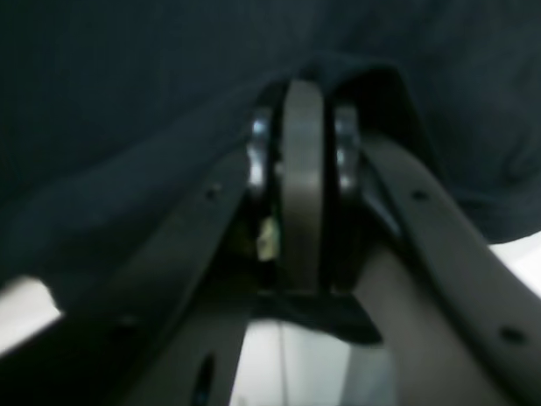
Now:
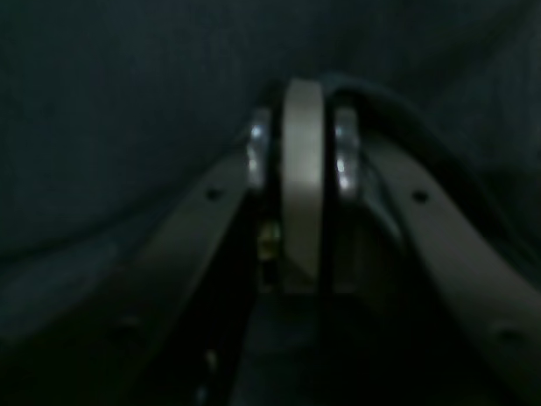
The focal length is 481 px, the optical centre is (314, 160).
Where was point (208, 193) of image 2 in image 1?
on the gripper
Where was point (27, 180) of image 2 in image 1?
out of view
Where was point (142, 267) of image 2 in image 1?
on the gripper
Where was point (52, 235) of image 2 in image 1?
out of view
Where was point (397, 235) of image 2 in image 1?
on the gripper
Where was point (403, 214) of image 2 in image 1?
on the gripper
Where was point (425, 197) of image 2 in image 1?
on the gripper
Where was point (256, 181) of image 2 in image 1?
on the gripper
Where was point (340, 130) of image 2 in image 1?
on the gripper
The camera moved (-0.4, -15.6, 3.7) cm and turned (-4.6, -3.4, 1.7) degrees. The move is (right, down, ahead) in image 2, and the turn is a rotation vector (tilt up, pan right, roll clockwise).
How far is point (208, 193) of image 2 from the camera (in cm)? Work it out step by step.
Same point in image 1: it moves with the camera, so can't triangulate
Estimated depth ≈ 8.7 cm
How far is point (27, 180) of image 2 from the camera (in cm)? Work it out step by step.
Same point in image 1: out of view, so can't triangulate
Estimated depth ≈ 18.6 cm
